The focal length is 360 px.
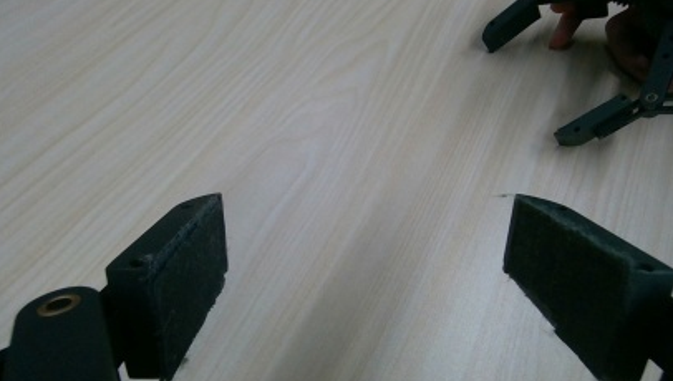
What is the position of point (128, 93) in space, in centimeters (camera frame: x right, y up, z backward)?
(-14.0, 6.5, -23.9)

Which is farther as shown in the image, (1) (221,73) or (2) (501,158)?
(1) (221,73)

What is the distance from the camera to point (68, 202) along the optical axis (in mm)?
199

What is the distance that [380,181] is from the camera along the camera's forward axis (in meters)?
0.215

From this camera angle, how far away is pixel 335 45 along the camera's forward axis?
0.271 meters

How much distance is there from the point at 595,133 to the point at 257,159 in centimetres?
20.2

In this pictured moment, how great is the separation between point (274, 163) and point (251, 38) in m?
0.115

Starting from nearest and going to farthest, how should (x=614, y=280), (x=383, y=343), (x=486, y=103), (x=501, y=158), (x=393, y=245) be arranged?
(x=614, y=280)
(x=383, y=343)
(x=393, y=245)
(x=501, y=158)
(x=486, y=103)

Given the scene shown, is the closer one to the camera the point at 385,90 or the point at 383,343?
the point at 383,343

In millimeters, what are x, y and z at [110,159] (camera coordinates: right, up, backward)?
(-136, 18, -214)

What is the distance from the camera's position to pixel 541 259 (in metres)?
0.084

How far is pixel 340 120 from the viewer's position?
0.237 m

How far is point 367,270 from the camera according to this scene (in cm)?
18.8

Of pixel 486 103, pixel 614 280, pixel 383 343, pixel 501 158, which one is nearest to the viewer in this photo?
pixel 614 280

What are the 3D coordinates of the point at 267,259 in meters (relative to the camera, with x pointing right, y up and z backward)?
(-0.036, -0.036, -0.189)

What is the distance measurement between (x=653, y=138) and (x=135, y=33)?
0.375 metres

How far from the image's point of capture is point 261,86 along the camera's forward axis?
0.811 ft

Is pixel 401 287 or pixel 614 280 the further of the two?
pixel 401 287

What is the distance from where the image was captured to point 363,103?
244 millimetres

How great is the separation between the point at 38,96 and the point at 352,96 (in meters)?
0.208

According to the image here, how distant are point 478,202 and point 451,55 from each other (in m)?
0.125

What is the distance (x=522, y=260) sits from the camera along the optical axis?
0.295 ft

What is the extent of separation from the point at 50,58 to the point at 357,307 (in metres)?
0.271
